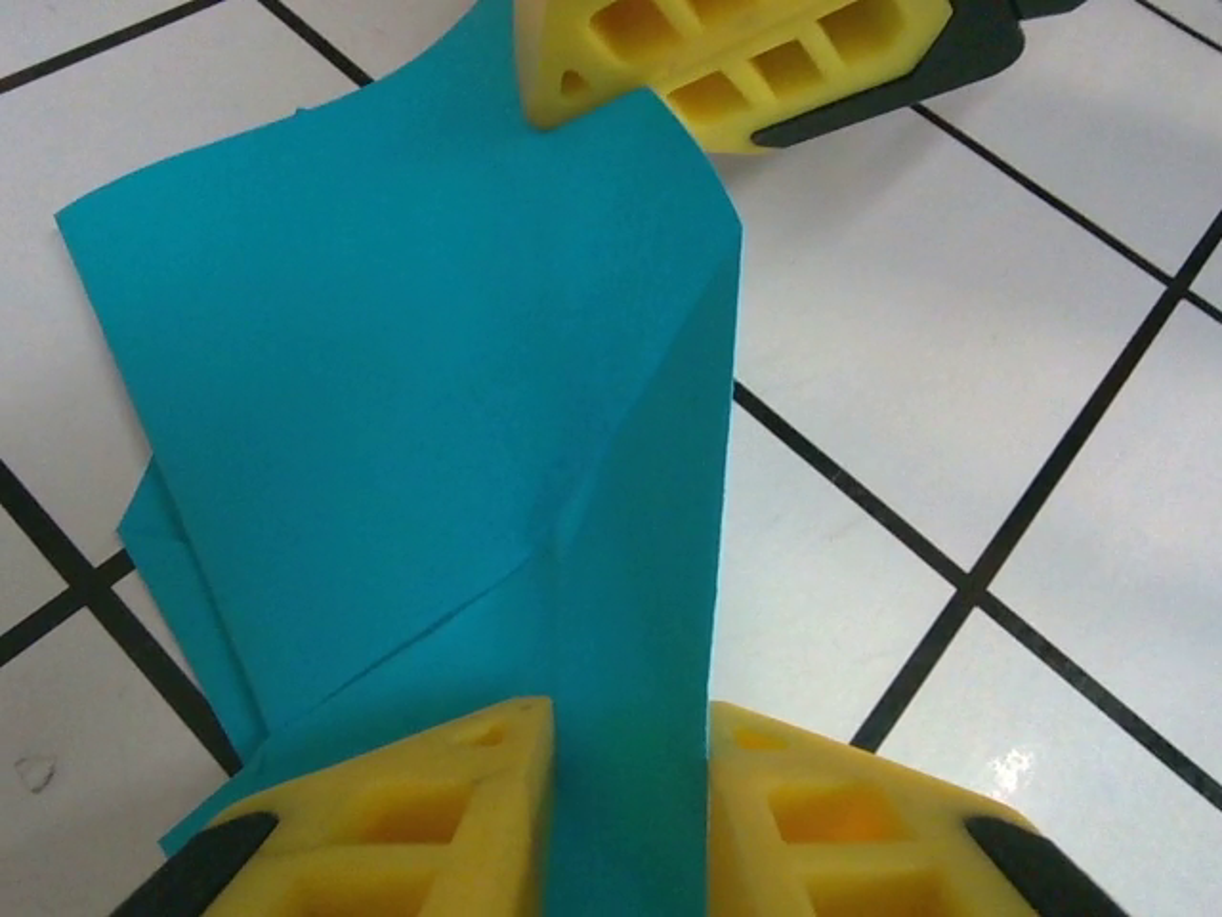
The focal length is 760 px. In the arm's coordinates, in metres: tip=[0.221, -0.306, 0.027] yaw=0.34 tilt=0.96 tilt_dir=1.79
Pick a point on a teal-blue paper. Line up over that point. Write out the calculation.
Teal-blue paper: at (422, 333)
Where the gripper would land: (617, 739)
Error right in the picture ≈ -0.031 m
Error up in the picture ≈ 0.065 m
Picture right, in the arm's axes = (cos(yaw), sin(yaw)) = (cos(0.34), sin(0.34)) = (0.943, 0.333)
Picture up, in the arm's axes = (-sin(yaw), cos(yaw)) = (-0.333, 0.943)
Move = error right · picture right + error up · picture up = -0.031 · (0.943, 0.333) + 0.065 · (-0.333, 0.943) = (-0.051, 0.051) m
New position = tip + move = (0.221, -0.306) + (-0.051, 0.051) = (0.170, -0.255) m
Distance to move = √((-0.051)² + 0.051²) = 0.072 m
Lined up before moving (within 0.02 m)? 0.072 ≥ 0.02, so no
